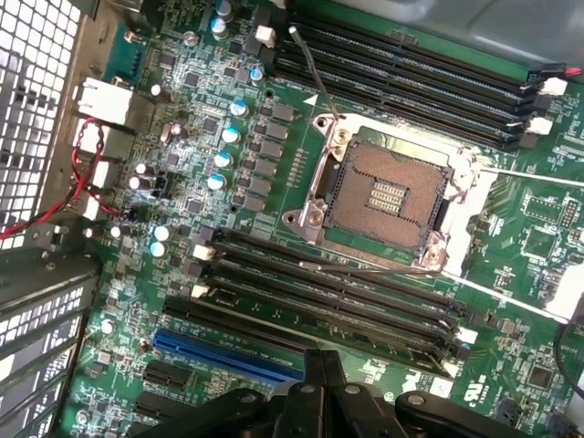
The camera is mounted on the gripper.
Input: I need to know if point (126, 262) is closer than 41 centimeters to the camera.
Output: yep
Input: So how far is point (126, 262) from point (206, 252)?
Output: 5.6 centimeters
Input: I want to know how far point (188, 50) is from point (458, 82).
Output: 14.9 centimeters
